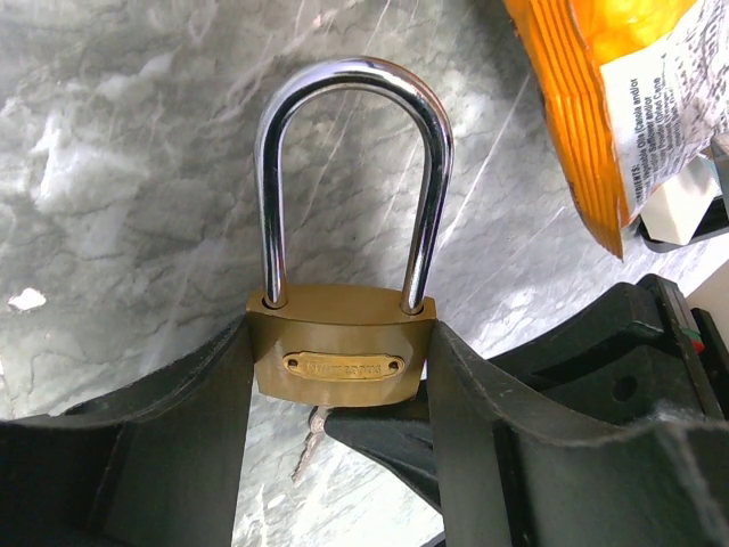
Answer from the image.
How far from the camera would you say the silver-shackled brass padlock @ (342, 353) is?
Roughly 0.135 m from the viewpoint.
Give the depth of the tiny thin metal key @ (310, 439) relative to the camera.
Maybe 0.198 m.
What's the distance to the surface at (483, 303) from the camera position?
Around 0.242 m.
